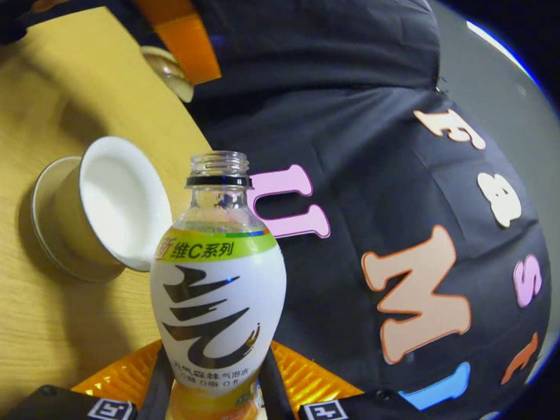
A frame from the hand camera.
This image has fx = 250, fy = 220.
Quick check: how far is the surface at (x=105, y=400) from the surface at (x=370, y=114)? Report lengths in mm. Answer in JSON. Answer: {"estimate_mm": 1072}
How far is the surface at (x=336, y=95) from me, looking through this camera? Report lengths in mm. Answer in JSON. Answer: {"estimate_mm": 907}
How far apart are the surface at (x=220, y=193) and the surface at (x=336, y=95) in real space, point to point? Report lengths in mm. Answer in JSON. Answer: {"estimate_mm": 1004}
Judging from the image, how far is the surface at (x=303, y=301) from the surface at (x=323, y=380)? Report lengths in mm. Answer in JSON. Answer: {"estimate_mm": 606}
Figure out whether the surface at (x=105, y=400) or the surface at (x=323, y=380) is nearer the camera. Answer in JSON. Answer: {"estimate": "surface at (x=105, y=400)"}
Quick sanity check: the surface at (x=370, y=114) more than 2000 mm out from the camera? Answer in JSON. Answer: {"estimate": false}
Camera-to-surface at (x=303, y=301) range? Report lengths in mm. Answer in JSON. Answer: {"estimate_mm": 656}
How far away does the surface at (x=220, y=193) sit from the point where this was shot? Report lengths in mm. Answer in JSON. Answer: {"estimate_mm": 97}
